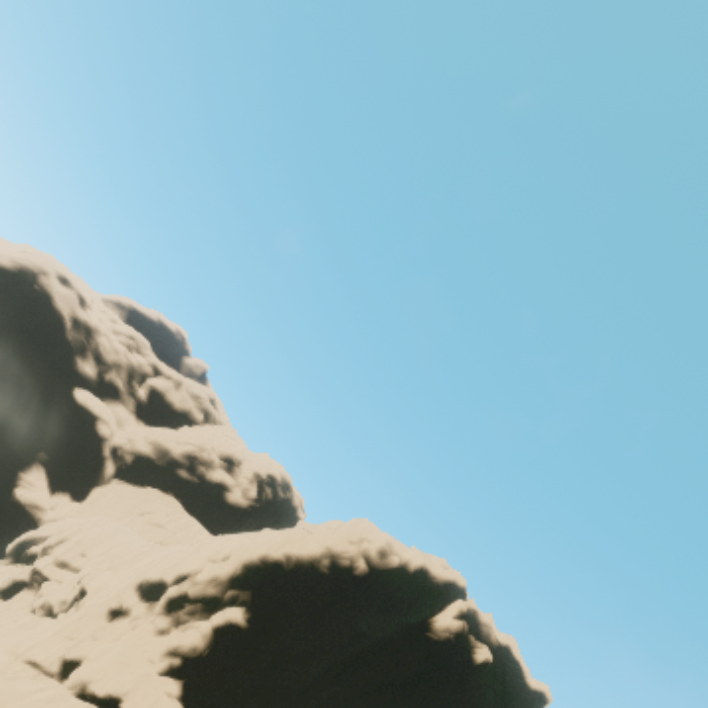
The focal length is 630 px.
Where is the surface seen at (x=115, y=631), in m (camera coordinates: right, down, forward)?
(-15.18, 17.49, 38.07)

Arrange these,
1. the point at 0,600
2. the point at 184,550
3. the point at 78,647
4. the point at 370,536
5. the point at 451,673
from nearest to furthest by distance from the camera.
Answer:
1. the point at 78,647
2. the point at 451,673
3. the point at 370,536
4. the point at 0,600
5. the point at 184,550

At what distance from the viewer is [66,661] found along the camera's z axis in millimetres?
33924

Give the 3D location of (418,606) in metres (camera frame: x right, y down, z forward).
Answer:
(3.80, 16.22, 40.84)

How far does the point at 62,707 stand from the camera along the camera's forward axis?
28.4 metres

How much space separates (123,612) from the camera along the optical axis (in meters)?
39.9

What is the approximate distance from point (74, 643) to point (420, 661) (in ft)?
66.1

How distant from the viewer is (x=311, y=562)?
39.3 m

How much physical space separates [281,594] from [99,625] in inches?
466

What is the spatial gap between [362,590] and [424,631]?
14.1 feet

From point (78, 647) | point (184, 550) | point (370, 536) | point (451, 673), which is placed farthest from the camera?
point (184, 550)

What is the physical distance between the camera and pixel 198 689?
34.5 meters

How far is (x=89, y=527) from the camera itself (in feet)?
183

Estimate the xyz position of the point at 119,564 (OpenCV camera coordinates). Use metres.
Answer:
(-19.88, 17.65, 50.82)

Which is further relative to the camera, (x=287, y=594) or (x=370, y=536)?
(x=370, y=536)

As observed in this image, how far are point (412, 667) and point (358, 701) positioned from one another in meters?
3.64

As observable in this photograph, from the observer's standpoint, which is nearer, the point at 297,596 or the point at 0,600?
the point at 297,596

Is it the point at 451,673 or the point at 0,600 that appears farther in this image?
the point at 0,600

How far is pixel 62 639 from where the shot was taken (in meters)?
35.6

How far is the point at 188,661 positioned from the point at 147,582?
808 centimetres

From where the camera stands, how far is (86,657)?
1339 inches

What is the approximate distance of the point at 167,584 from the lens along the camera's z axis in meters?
40.5

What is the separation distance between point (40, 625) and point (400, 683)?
2413 centimetres
